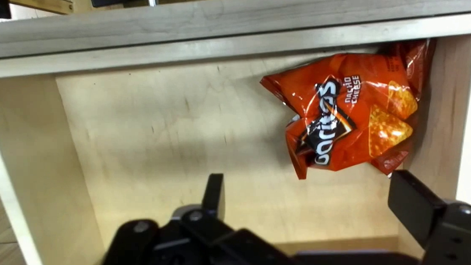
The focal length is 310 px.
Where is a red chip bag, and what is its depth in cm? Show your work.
Position in the image: (350, 116)
Edges: (345, 53), (366, 162)
Apparent span = sqrt((366 - 345)^2 + (162 - 53)^2) = 111 px
Actual span: about 9.5 cm
Distance from the camera = focal length * actual span / apparent span = 310 * 9.5 / 111 = 26.5 cm
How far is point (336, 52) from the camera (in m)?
0.275
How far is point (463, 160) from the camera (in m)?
0.223
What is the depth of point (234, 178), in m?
0.332
